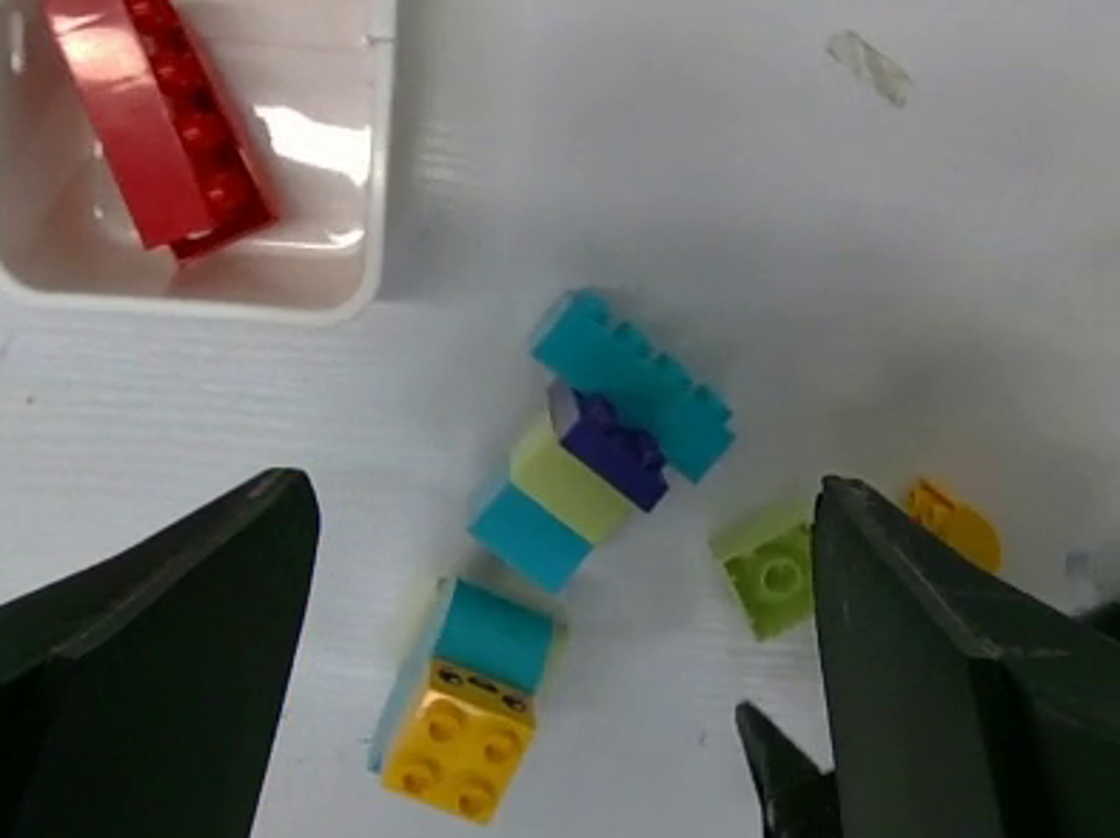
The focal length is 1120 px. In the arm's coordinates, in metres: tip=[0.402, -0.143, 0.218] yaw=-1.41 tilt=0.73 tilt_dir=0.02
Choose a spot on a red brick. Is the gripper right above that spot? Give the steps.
Red brick: pixel (158, 115)
Going straight down, the gripper lands at: (492, 326)
Error right in the picture ~ -0.085 m
Error up in the picture ~ 0.059 m
Picture right, in the arm's axes = (cos(yaw), sin(yaw)) = (cos(-1.41), sin(-1.41)) = (0.160, -0.987)
Picture up, in the arm's axes = (-sin(yaw), cos(yaw)) = (0.987, 0.160)
Move = error right * picture right + error up * picture up = -0.085 * (0.160, -0.987) + 0.059 * (0.987, 0.160) = (0.045, 0.093) m
Goal = tip + move = (0.402, -0.143) + (0.045, 0.093) = (0.447, -0.050) m
Length of the move = sqrt(0.045**2 + 0.093**2) = 0.103 m
Lined up (within 0.02 m)? 0.103 >= 0.02, so no
